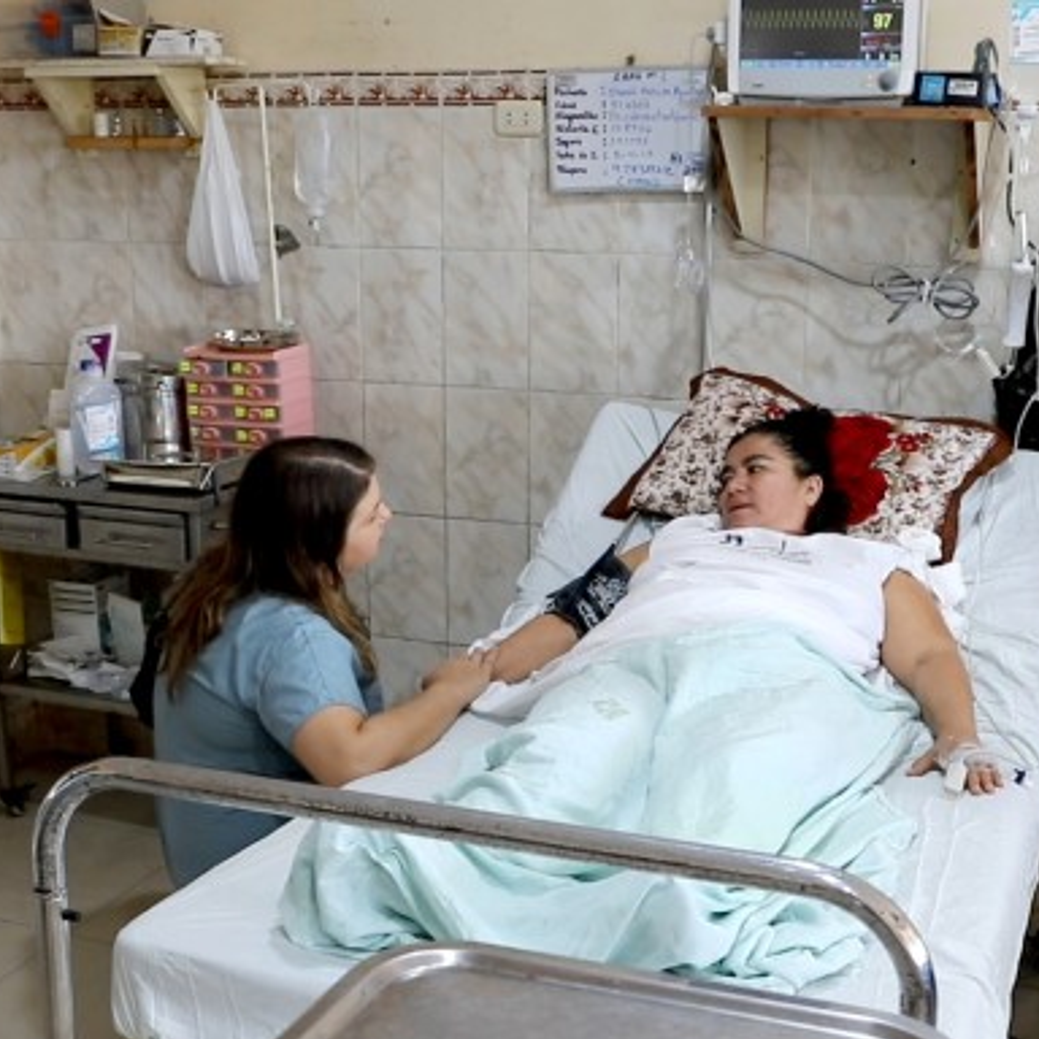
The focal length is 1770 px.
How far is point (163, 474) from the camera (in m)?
3.600
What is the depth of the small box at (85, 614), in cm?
392.0
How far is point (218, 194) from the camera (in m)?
3.701
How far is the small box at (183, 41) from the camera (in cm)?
357.0
